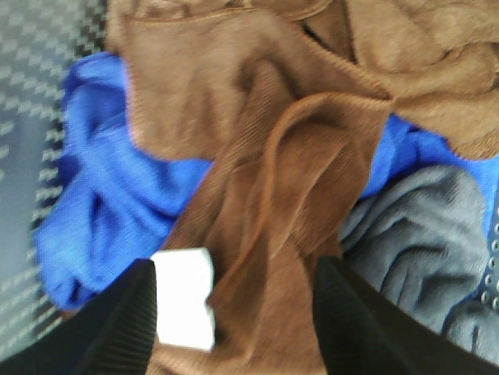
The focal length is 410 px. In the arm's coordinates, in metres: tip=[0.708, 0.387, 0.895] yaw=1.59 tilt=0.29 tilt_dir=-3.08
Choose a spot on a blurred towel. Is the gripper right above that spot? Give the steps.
Blurred towel: at (276, 232)
Spot straight below the gripper: (232, 254)
Error right in the picture ≈ 0.019 m
Error up in the picture ≈ 0.007 m
Picture right, in the arm's axes = (cos(yaw), sin(yaw)) = (cos(1.59), sin(1.59)) = (-0.019, 1.000)
Picture up, in the arm's axes = (-sin(yaw), cos(yaw)) = (-1.000, -0.019)
Move = error right × picture right + error up × picture up = 0.019 × (-0.019, 1.000) + 0.007 × (-1.000, -0.019) = (-0.007, 0.019) m
New position = tip + move = (0.708, 0.387) + (-0.007, 0.019) = (0.701, 0.406) m
Distance to move = √((-0.007)² + 0.019²) = 0.02025 m
Lined up (within 0.02 m)? 0.02025 ≥ 0.02, so no
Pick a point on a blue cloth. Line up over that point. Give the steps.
Blue cloth: at (104, 215)
Spot straight below the gripper: (232, 254)
Error right in the picture ≈ -0.066 m
Error up in the picture ≈ 0.006 m
Picture right, in the arm's axes = (cos(yaw), sin(yaw)) = (cos(1.59), sin(1.59)) = (-0.019, 1.000)
Picture up, in the arm's axes = (-sin(yaw), cos(yaw)) = (-1.000, -0.019)
Move = error right × picture right + error up × picture up = -0.066 × (-0.019, 1.000) + 0.006 × (-1.000, -0.019) = (-0.005, -0.066) m
New position = tip + move = (0.708, 0.387) + (-0.005, -0.066) = (0.703, 0.321) m
Distance to move = √((-0.005)² + (-0.066)²) = 0.066 m
Lined up to begin with (within 0.02 m)? 0.066 ≥ 0.02, so no
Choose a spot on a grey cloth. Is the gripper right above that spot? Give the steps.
Grey cloth: at (421, 232)
Spot straight below the gripper: (232, 254)
Error right in the picture ≈ 0.101 m
Error up in the picture ≈ 0.000 m
Picture right, in the arm's axes = (cos(yaw), sin(yaw)) = (cos(1.59), sin(1.59)) = (-0.019, 1.000)
Picture up, in the arm's axes = (-sin(yaw), cos(yaw)) = (-1.000, -0.019)
Move = error right × picture right + error up × picture up = 0.101 × (-0.019, 1.000) + 0.000 × (-1.000, -0.019) = (-0.002, 0.101) m
New position = tip + move = (0.708, 0.387) + (-0.002, 0.101) = (0.706, 0.488) m
Distance to move = √((-0.002)² + 0.101²) = 0.101 m
Lined up (within 0.02 m)? 0.101 ≥ 0.02, so no
